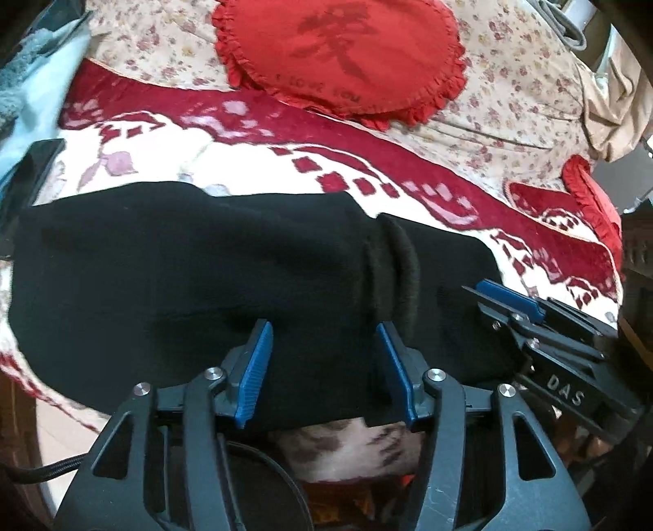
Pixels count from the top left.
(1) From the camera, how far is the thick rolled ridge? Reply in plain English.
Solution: Maybe 14.5 cm.
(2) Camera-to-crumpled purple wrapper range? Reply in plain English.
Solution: I can't find the crumpled purple wrapper in this picture.
